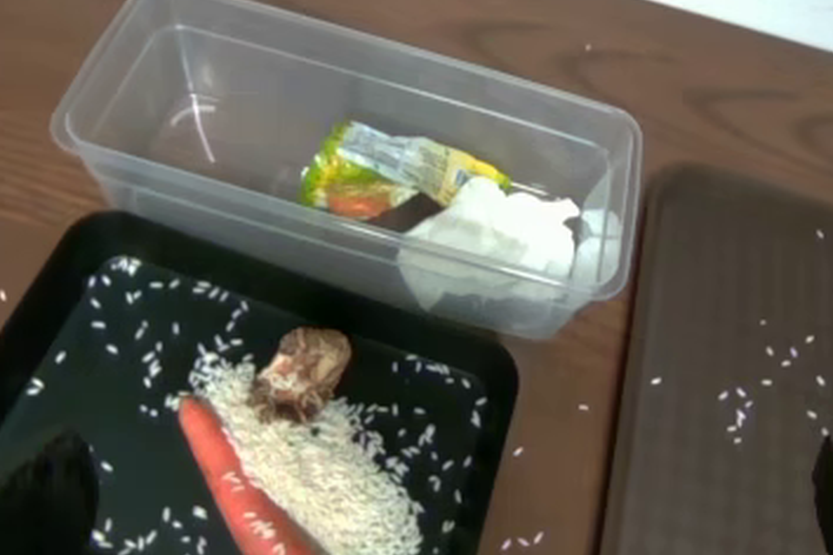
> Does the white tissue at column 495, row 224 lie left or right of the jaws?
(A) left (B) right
B
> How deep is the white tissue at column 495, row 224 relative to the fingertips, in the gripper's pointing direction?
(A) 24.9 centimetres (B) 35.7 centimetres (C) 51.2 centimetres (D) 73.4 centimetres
B
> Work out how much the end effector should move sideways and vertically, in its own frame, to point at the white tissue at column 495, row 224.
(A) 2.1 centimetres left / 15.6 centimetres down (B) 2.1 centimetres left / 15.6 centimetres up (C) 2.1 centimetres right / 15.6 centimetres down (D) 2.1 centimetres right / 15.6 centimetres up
C
